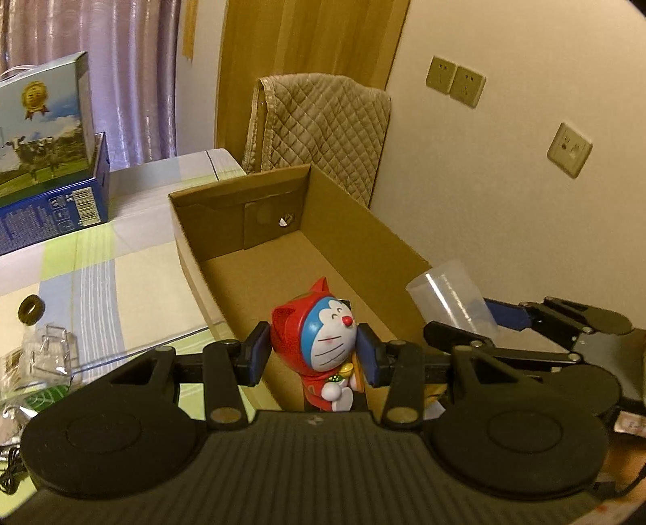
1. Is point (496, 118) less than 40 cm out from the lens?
Nope
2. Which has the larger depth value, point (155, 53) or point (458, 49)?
Point (155, 53)
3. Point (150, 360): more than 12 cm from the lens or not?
Nope
